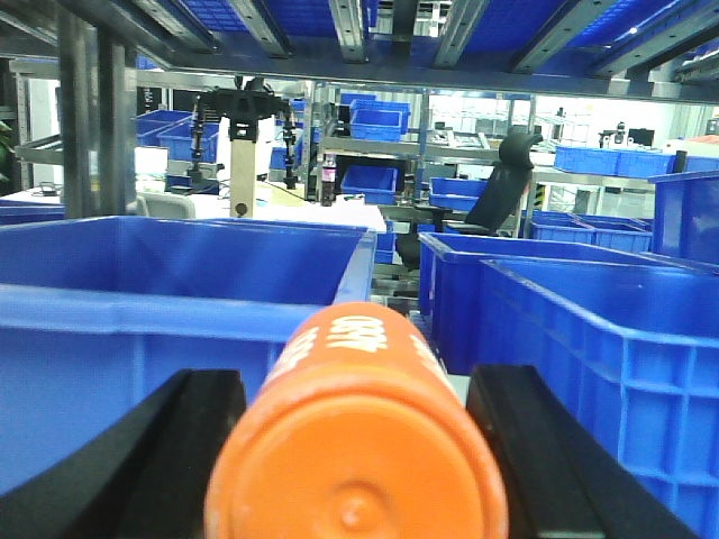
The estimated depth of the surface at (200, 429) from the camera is 9.4 centimeters.
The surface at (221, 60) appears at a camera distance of 96.8 centimeters.
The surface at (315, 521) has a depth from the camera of 7.7 centimeters.
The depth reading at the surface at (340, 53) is 95.9 centimeters.
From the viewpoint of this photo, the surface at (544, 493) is 7.4 centimeters away.
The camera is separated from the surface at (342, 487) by 7.8 centimeters.
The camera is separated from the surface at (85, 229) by 62.0 centimeters.
